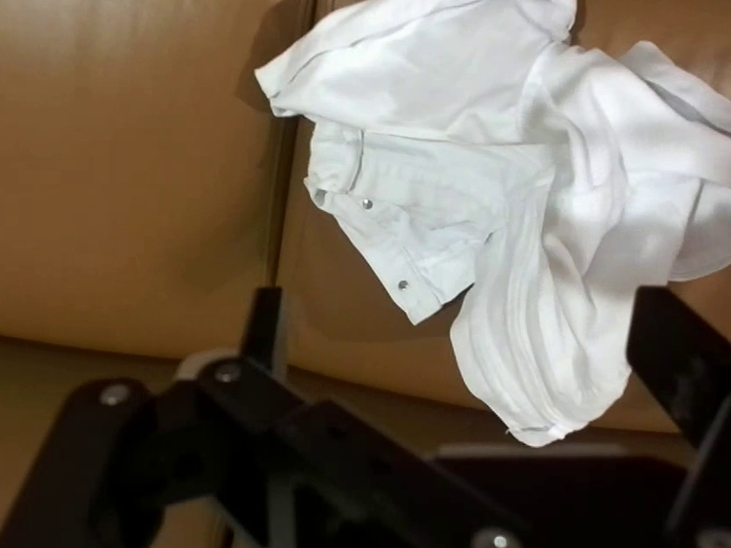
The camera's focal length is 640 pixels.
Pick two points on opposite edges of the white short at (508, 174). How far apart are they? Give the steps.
Physical span ≈ 30.5 cm
Opposite edges: (381, 283), (658, 48)
Apparent span = √((658 − 381)² + (283 − 48)²) = 363 px
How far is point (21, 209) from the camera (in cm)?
62.6
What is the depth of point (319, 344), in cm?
72.4
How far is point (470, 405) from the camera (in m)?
0.755
